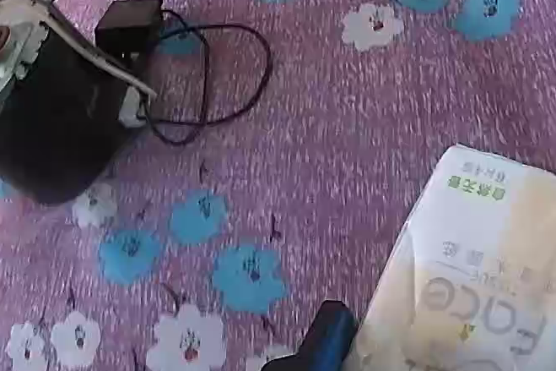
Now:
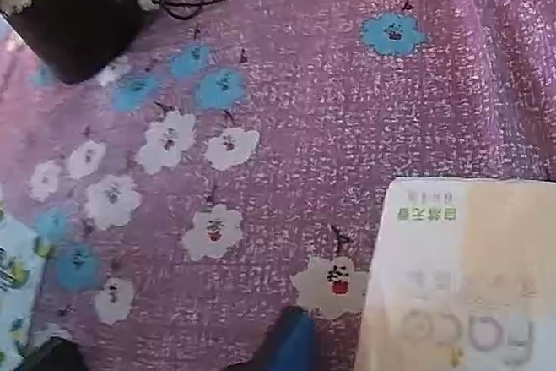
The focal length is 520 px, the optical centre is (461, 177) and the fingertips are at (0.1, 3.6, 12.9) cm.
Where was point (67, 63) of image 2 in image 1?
[30, 185]
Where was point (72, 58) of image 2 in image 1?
[36, 181]
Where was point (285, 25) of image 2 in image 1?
[329, 185]
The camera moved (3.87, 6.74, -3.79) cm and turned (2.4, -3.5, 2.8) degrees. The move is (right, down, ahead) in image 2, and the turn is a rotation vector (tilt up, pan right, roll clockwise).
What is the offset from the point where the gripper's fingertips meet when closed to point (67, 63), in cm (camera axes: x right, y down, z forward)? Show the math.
In image 1: (30, 185)
Lens distortion: too large to triangulate
Depth by eye ≈ 17.6 cm
Right of the camera ≈ -17.4 cm
Down from the camera ≈ -5.0 cm
Offset = (right, down, depth) − fingertips = (-17.4, -5.0, 17.6) − (0.1, 3.6, 12.9) = (-17.5, -8.6, 4.7) cm
Between the fingers? no
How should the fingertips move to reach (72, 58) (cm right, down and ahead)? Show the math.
In image 1: (36, 181)
Lens distortion: too large to triangulate
Depth by eye ≈ 17.5 cm
Right of the camera ≈ -17.0 cm
Down from the camera ≈ -5.2 cm
Offset = (right, down, depth) − fingertips = (-17.0, -5.2, 17.5) − (0.1, 3.6, 12.9) = (-17.1, -8.8, 4.6) cm
Between the fingers? no
